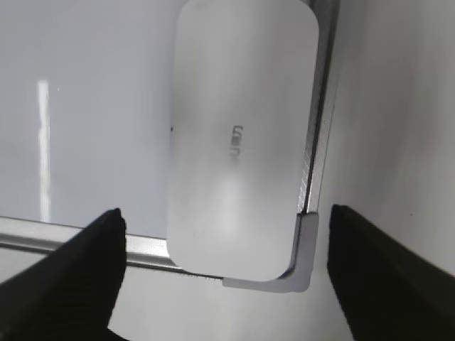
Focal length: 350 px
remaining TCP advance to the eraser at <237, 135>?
Measured along the approach axis, the fingertips are short of the eraser at <237, 135> by 5.5 cm.
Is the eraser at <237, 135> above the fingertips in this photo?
Yes.
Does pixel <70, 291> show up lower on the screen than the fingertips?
Yes.
